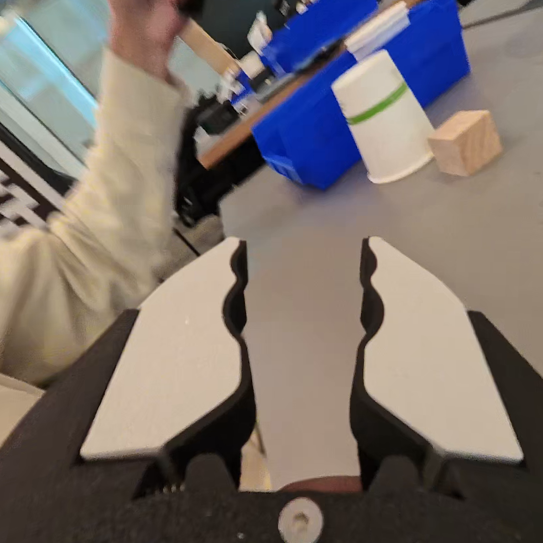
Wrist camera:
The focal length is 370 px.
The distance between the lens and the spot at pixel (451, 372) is 7 cm.
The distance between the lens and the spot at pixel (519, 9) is 54 cm.
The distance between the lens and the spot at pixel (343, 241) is 36 cm.
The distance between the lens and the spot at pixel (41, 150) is 477 cm.
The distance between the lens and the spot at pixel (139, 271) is 52 cm.
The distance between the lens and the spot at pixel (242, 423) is 7 cm.
